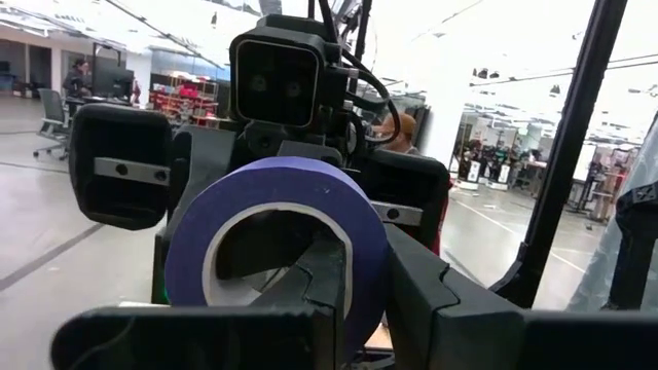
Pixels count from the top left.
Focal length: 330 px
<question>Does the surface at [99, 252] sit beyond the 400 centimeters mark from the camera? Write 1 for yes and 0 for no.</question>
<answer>0</answer>
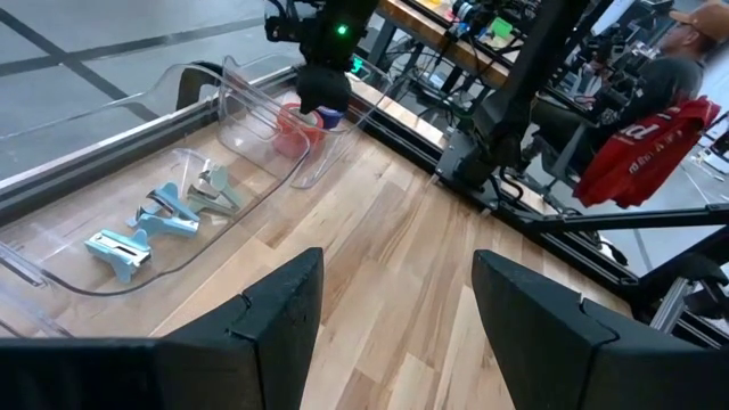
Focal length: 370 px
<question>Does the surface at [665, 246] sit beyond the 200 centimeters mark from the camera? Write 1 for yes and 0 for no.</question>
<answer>1</answer>
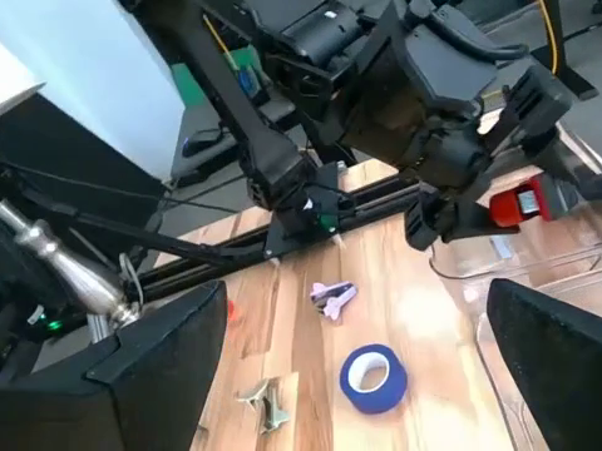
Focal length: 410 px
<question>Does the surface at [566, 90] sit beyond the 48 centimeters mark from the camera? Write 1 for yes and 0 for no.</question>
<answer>0</answer>
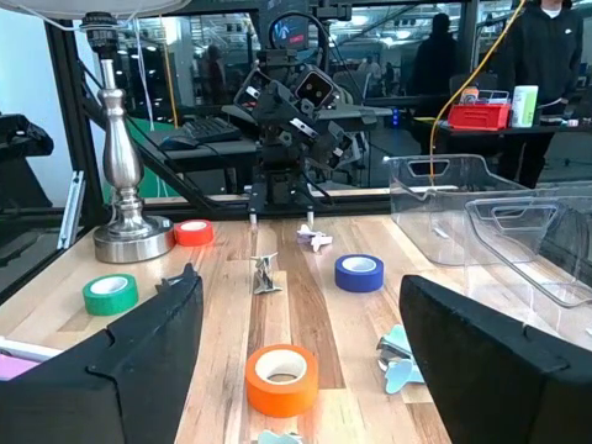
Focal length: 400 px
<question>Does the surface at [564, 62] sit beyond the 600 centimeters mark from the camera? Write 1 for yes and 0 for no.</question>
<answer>0</answer>
